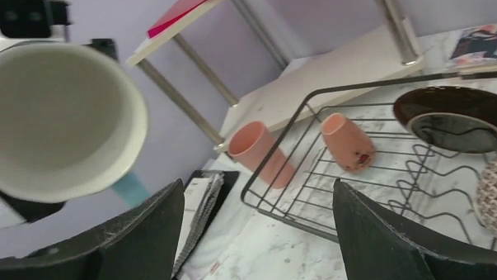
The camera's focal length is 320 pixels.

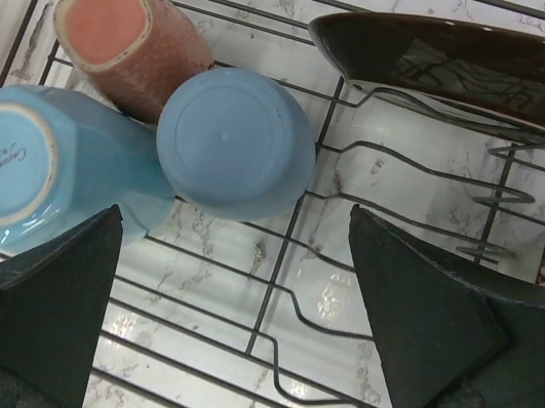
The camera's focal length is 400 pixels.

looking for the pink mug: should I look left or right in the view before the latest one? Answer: right
